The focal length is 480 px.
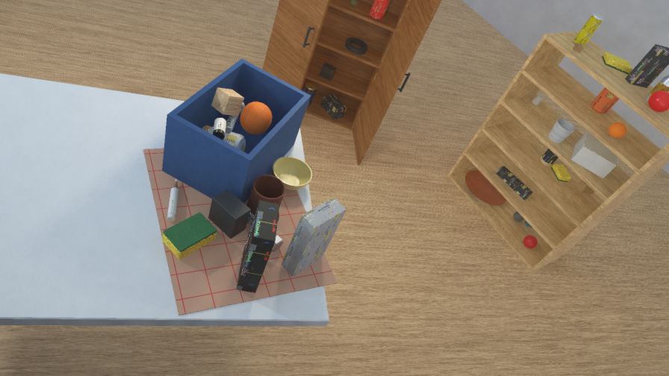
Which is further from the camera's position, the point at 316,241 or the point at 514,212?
the point at 514,212

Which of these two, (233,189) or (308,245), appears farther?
(233,189)

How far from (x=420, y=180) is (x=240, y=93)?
1504 mm

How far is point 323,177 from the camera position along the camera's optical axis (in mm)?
2359

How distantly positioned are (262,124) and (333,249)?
104.8 centimetres

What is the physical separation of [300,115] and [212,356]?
0.908 m

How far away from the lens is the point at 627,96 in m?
1.882

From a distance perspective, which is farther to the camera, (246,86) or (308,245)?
(246,86)

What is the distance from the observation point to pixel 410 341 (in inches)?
74.41

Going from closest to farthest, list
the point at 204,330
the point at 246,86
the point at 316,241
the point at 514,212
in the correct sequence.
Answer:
the point at 316,241 → the point at 246,86 → the point at 204,330 → the point at 514,212

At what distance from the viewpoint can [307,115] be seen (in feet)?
8.687

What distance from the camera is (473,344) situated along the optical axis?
197.3cm

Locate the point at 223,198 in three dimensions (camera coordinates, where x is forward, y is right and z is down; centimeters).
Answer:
(102.3, -23.5, 2.3)

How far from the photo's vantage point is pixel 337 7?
223.0cm

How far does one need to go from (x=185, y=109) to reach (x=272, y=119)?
28.8cm

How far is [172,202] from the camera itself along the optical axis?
104.3cm

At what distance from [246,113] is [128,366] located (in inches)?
36.97

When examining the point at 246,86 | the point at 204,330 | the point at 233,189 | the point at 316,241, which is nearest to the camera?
the point at 316,241

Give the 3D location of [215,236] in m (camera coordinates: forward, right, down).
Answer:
(1.025, -0.253, 0.104)

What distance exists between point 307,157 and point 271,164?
4.067ft

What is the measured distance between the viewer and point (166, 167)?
3.608 ft

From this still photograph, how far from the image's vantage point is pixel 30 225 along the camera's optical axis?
927mm

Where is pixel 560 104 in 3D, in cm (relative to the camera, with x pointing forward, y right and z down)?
(207.7, 97.1, -35.8)
